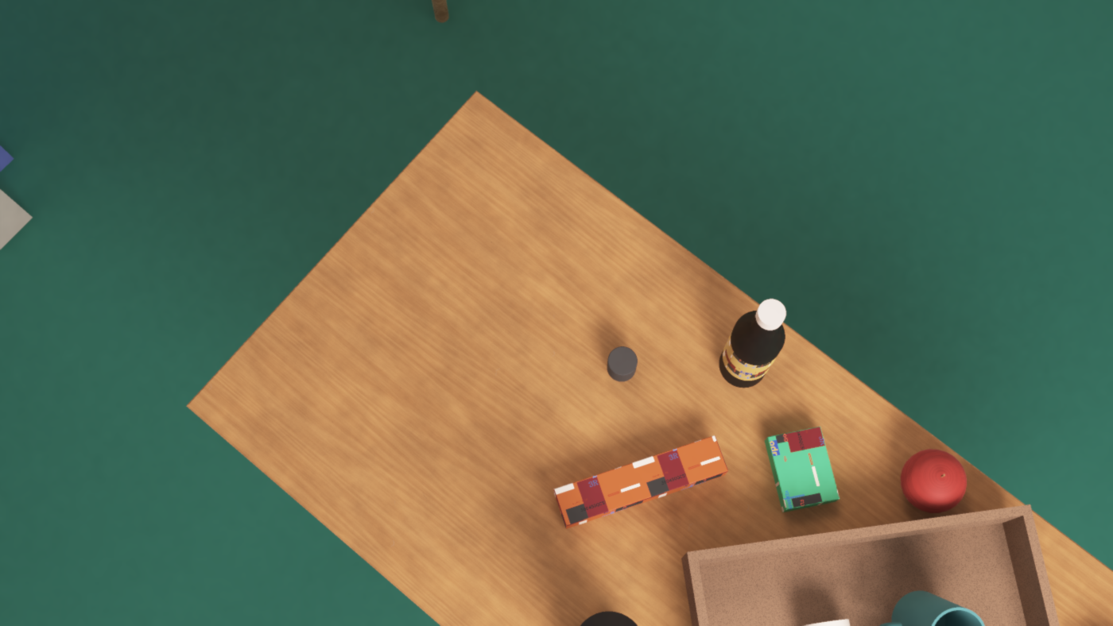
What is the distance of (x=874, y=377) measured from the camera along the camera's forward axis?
7.585 ft

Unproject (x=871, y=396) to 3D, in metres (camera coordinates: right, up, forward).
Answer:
(0.391, -0.104, 1.559)

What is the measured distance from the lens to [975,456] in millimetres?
2269

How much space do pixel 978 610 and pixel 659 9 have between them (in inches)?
57.15

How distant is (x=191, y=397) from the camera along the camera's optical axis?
2310 millimetres

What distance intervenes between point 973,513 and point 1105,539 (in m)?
0.941

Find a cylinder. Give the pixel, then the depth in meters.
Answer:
(622, 364), 1.535 meters

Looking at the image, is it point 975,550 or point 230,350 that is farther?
point 230,350

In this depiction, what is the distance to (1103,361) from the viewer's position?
2317 mm

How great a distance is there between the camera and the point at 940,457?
1472 mm

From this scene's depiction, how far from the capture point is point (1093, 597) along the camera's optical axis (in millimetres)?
1488

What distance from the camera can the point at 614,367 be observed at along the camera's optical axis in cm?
153.4

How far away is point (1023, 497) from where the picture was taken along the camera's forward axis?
2.248m

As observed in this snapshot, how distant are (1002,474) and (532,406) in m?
1.102

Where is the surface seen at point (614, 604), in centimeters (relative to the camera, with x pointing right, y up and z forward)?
(6.9, -34.7, 149.0)

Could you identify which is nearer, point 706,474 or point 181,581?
point 706,474

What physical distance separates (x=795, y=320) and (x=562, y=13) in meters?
0.776
